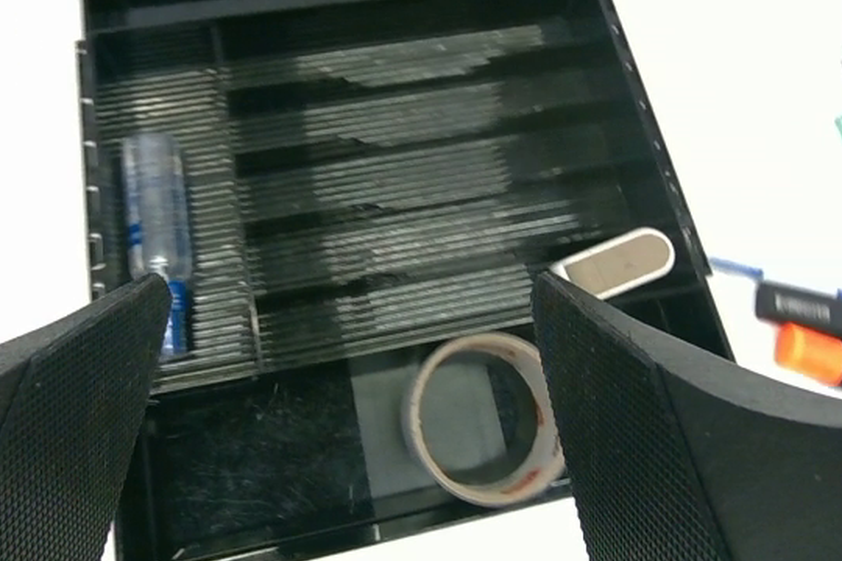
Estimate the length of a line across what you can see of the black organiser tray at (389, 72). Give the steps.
Real span ≈ 32.6 cm
Opposite edges: (91, 253), (681, 195)
Span in pixels = √((681 − 91)² + (253 − 195)²) = 593 px
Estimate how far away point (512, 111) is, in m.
0.402
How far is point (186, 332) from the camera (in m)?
0.341
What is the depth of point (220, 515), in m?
0.321
